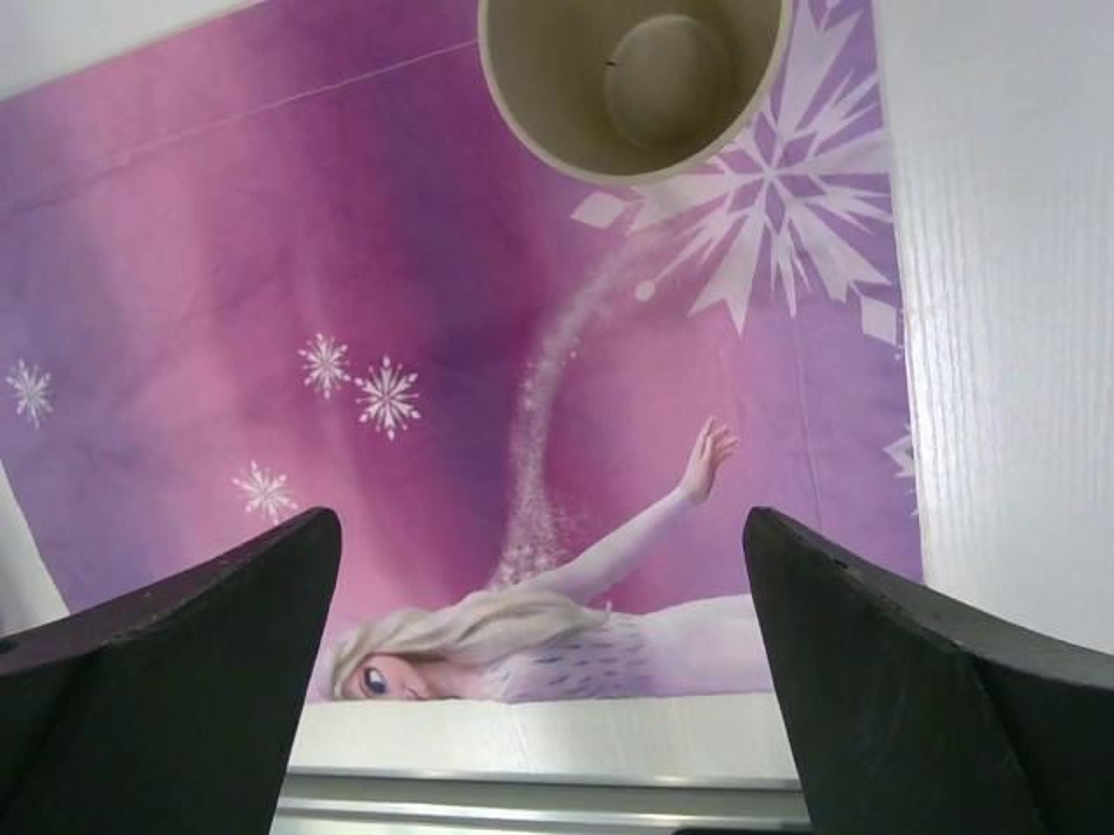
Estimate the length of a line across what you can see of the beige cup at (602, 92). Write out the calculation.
Real size ≈ 7.8 cm
Opposite edges: (491, 92), (766, 92)
Size in pixels = 766 - 491 = 275 px
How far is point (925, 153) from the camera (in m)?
0.29
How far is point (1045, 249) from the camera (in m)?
0.29
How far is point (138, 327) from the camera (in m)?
0.41
